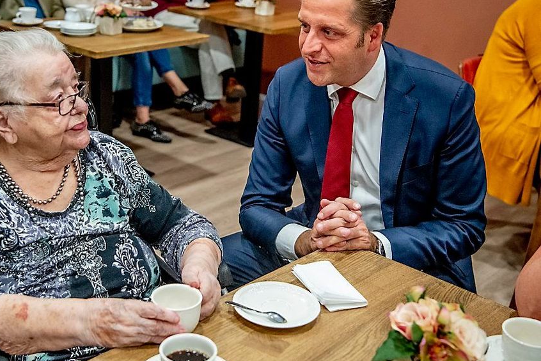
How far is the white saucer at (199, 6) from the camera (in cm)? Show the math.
Edges: (185, 5), (210, 4)
True size ≈ 16.8 cm
Size in the image = √((210 − 185)² + (5 − 4)²) = 25 px
Focal length ≈ 690 px
Distance = focal length × true size ÷ size in the image = 690 × 16.8 ÷ 25 = 463.7 cm
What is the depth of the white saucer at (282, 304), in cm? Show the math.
Edges: (231, 300), (320, 305)
True size ≈ 18.3 cm
Size in the image = √((320 − 231)² + (305 − 300)²) = 89 px
Distance = focal length × true size ÷ size in the image = 690 × 18.3 ÷ 89 = 141.9 cm
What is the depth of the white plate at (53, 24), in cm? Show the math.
Edges: (42, 24), (64, 21)
True size ≈ 13.0 cm
Size in the image = √((64 − 42)² + (24 − 21)²) = 22 px
Distance = focal length × true size ÷ size in the image = 690 × 13.0 ÷ 22 = 407.7 cm
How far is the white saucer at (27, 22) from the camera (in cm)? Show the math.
Edges: (11, 21), (43, 21)
True size ≈ 18.0 cm
Size in the image = 43 − 11 = 32 px
Distance = focal length × true size ÷ size in the image = 690 × 18.0 ÷ 32 = 388.1 cm
